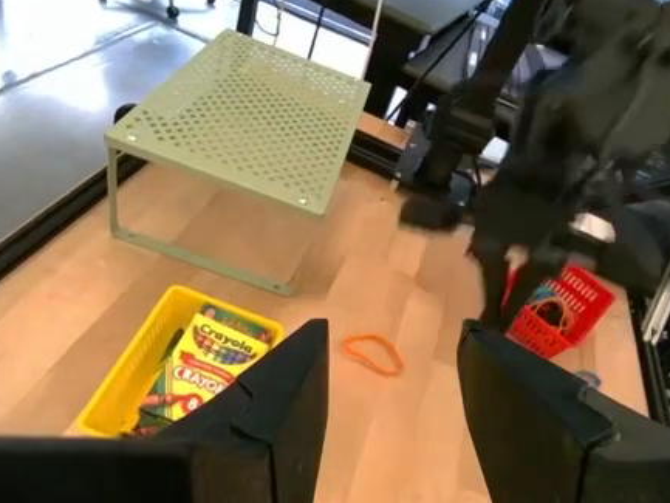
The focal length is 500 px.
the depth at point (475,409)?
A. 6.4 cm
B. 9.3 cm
B
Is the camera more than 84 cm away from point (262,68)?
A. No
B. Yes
A
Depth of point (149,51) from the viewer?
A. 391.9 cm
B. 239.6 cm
B
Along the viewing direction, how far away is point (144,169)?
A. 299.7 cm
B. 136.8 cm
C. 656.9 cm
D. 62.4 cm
D
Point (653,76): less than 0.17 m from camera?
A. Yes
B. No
B
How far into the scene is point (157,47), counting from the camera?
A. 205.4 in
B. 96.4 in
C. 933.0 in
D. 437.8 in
B
